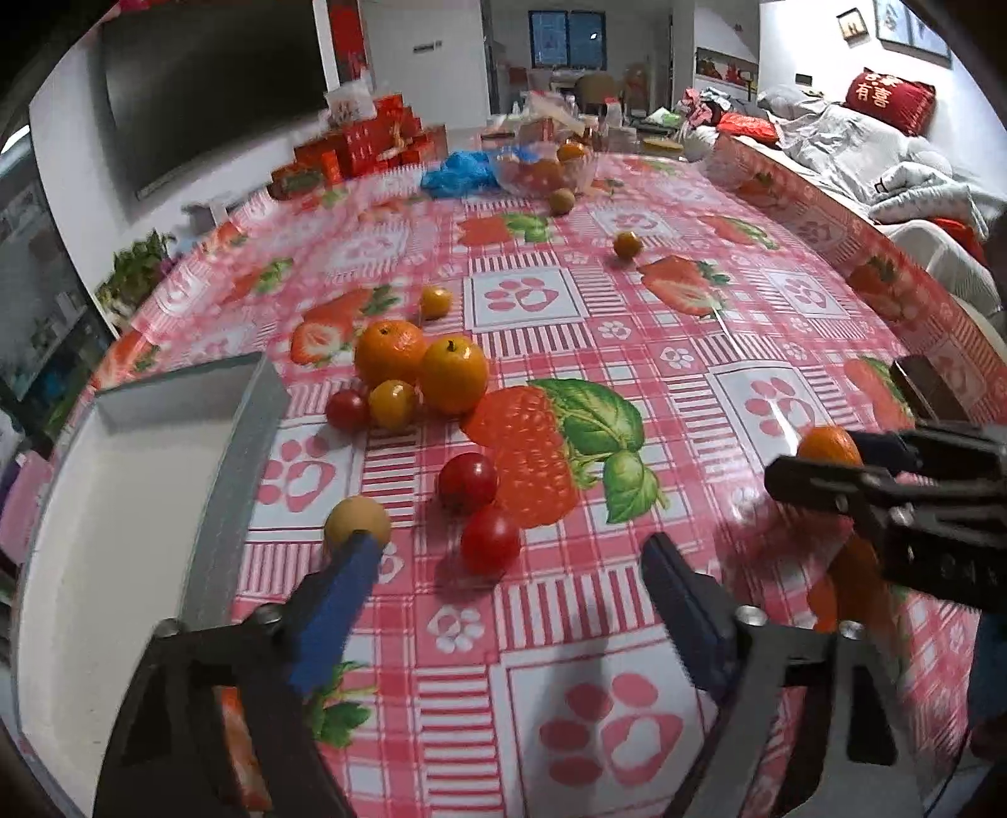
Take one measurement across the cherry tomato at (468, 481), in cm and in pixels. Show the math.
True size: about 2.4 cm
Endpoints: (438, 497), (494, 469)
Apparent size = sqrt((494 - 438)^2 + (497 - 469)^2) = 63 px
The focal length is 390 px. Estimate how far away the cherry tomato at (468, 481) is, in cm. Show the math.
Distance from the camera = focal length * true size / apparent size = 390 * 2.4 / 63 = 14.9 cm
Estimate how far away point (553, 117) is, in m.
0.791
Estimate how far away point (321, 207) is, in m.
0.453
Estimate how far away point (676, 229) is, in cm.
31.9
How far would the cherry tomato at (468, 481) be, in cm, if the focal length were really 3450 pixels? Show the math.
Distance from the camera = focal length * true size / apparent size = 3450 * 2.4 / 63 = 131.4 cm
